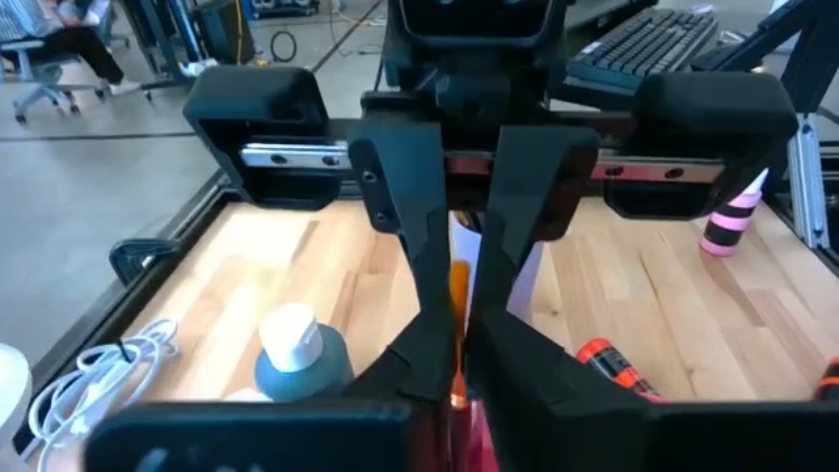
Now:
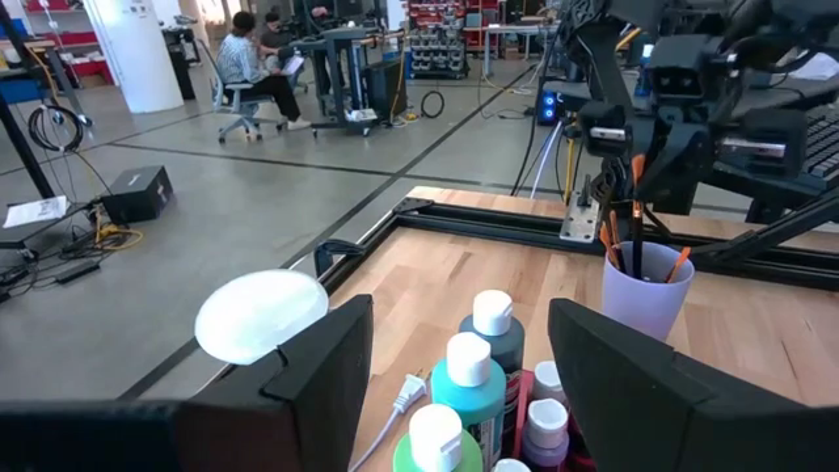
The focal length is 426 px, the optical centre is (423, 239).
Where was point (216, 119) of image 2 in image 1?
[6, 92]
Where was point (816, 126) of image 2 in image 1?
[645, 29]
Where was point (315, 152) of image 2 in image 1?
[154, 119]
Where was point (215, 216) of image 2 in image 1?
[34, 216]
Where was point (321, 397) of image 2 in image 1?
on the gripper
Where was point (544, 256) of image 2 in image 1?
hidden
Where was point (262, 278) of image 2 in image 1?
out of view
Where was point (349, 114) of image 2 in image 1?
[185, 68]
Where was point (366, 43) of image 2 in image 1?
out of view
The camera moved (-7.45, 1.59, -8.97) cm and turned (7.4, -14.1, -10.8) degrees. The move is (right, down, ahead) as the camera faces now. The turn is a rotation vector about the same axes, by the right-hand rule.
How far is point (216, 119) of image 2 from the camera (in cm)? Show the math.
Match in image 1: (6, 92)
Lens distortion: small
Corrected for the turn = (6, 92) rotated by (-7.4, 14.1, 10.8) degrees = (206, 119)
Parallax in x = 206 - 216 = -10 px
Pixels from centre = 206 - 423 = -217 px
Depth = (focal length × move right - pixels from centre × move ahead) / parallax = (426 × (-7.45) - (-217) × (-8.97)) / (-10) = (-3173.7 - 1946.49) / (-10) = -5120.19 / (-10) = 512.0 cm
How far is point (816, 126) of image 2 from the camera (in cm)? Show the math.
Match in image 1: (645, 29)
Lens distortion: small
Corrected for the turn = (645, 29) rotated by (-7.4, 14.1, 10.8) degrees = (822, 122)
Parallax in x = 822 - 816 = 6 px, too small to triangulate
Depth by eye ≈ 82.9 cm
